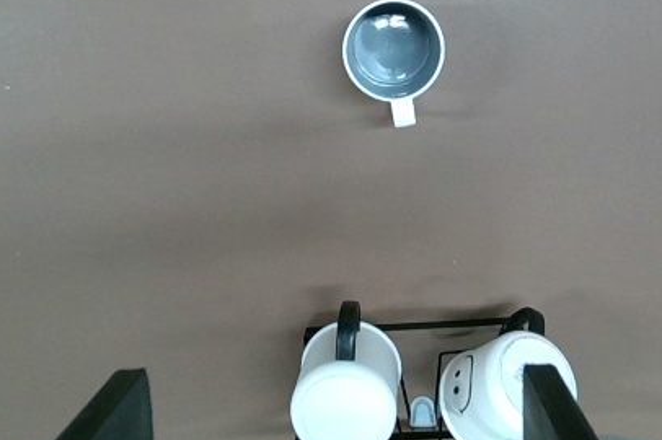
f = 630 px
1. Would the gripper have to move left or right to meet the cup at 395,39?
I'd say right.
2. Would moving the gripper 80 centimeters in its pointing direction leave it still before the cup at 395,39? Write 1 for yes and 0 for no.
0
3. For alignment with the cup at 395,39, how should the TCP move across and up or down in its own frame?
Go 2.9 centimeters to the right and 10.9 centimeters up.
